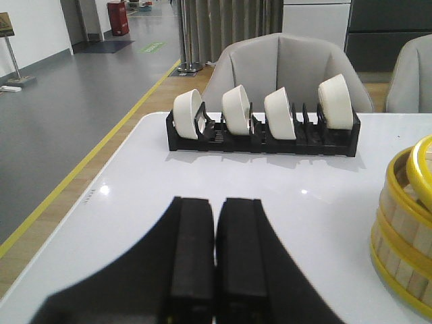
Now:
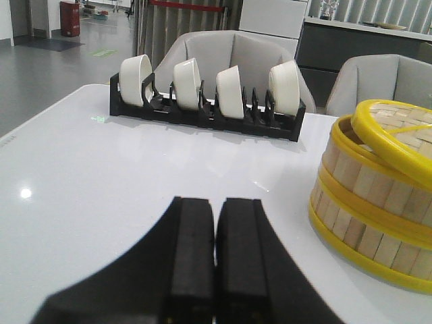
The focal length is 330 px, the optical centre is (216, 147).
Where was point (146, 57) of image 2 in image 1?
[195, 90]
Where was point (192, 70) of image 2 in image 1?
[239, 99]
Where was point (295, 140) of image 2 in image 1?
[353, 155]
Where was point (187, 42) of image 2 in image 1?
[232, 56]
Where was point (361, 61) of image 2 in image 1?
[422, 43]
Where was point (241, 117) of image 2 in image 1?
[294, 138]
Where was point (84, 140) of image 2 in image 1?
[150, 185]
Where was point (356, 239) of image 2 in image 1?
[420, 291]
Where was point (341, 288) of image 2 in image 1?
out of view
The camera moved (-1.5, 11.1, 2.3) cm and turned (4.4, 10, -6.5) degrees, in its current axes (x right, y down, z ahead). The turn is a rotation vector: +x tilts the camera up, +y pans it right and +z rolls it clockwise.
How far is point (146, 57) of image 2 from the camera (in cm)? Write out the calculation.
Match in image 1: (195, 90)
Lens distortion: small
Without the rotation = (195, 90) rotated by (-4.4, -10, 6.5) degrees = (142, 109)
Parallax in y = 109 − 57 = 52 px
Pixels from centre = 109 − 147 = -38 px
Depth = (focal length × move down − pixels from centre × move ahead) / parallax = (330 × 11.1 − (-38) × 2.3) / 52 = (3663 − (-87.4)) / 52 = 3750.4 / 52 = 72.1 cm
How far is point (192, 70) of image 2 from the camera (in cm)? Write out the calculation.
Match in image 1: (239, 99)
Lens distortion: small
Without the rotation = (239, 99) rotated by (-4.4, -10, 6.5) degrees = (185, 124)
Parallax in y = 124 − 70 = 54 px
Pixels from centre = 124 − 147 = -23 px
Depth = (focal length × move down − pixels from centre × move ahead) / parallax = (330 × 11.1 − (-23) × 2.3) / 54 = (3663 − (-52.9)) / 54 = 3715.9 / 54 = 68.8 cm
